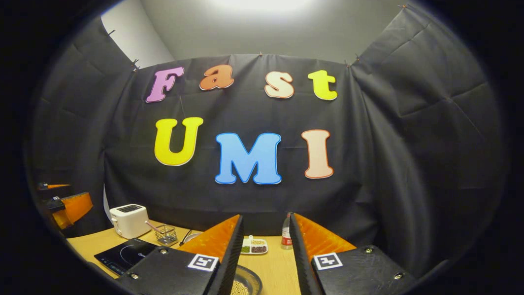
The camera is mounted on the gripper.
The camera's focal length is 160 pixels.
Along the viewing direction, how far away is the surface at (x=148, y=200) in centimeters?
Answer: 76.4 cm
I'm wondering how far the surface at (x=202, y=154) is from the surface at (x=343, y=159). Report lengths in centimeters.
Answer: 80.8 cm
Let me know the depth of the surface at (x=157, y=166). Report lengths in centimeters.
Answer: 82.0 cm
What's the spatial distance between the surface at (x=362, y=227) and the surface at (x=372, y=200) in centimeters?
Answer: 18.7 cm
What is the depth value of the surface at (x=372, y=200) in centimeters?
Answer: 70.6 cm
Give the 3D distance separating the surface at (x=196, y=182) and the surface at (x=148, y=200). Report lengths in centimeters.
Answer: 39.5 cm
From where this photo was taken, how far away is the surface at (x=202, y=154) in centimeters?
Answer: 83.8 cm
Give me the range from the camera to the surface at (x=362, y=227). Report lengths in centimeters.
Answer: 67.9 cm
